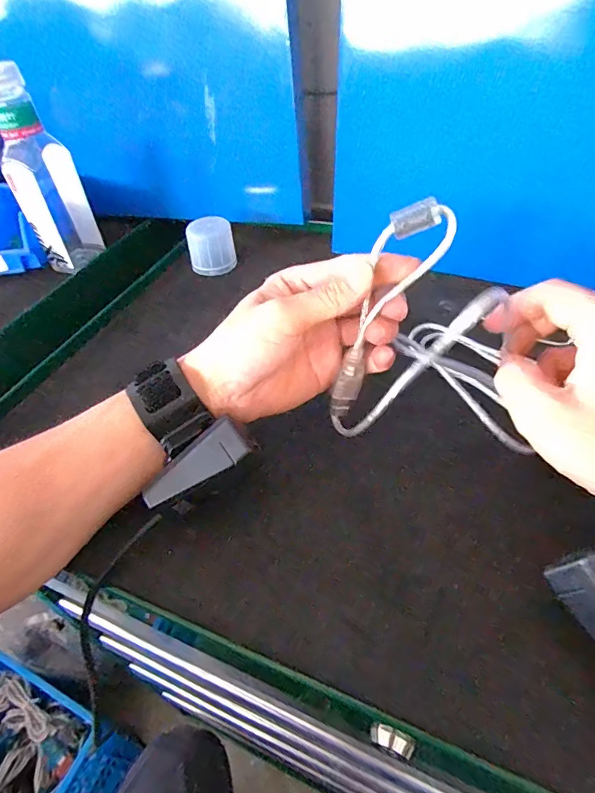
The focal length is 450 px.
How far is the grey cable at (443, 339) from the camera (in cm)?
25.9
